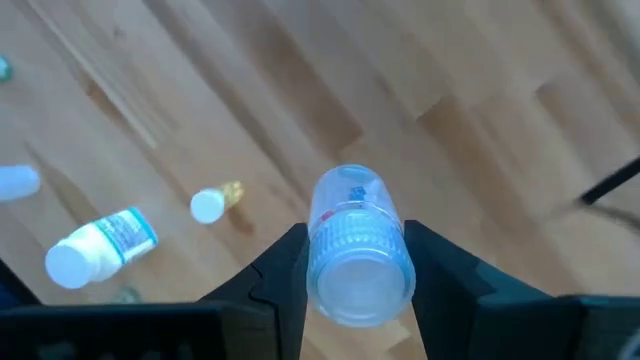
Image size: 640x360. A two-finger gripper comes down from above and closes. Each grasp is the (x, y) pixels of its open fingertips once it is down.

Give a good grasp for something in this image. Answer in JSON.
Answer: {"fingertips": [[206, 175], [234, 221]]}

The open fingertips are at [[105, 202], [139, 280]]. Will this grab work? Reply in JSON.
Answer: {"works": false, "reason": "slips"}

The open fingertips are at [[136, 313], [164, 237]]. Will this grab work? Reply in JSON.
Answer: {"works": false, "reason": "misses"}

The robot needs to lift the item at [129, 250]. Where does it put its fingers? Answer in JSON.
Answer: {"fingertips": [[89, 288], [108, 206]]}

